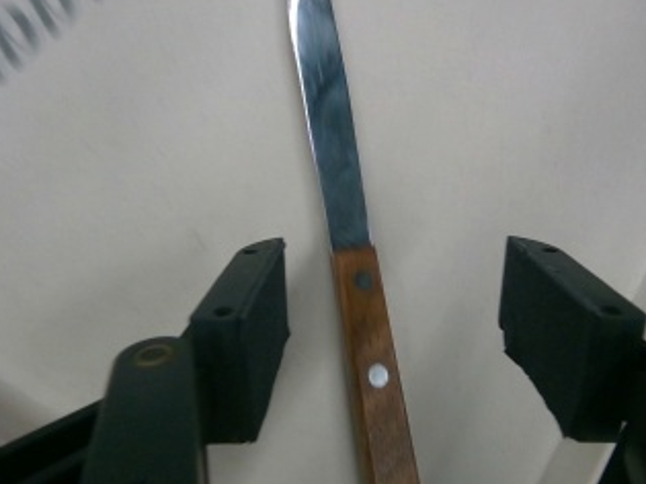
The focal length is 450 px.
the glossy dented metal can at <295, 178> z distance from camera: not in frame
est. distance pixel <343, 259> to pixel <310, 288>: 1.3 cm
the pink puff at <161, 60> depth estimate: pink puff not visible
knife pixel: <343, 240>
